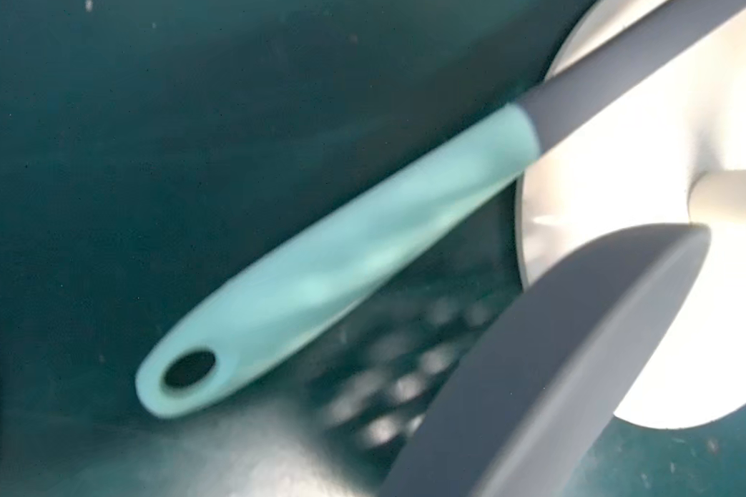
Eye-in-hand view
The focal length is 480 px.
Q: What's the actual width across the handle at (279, 304) in cm? Number only.
A: 2.2
Q: Find the distance between the handle at (279, 304) and the camera. Give it in cm. Number only.
A: 11.6
Q: Okay, and how long is the handle at (279, 304) in cm? Number only.
A: 11.5
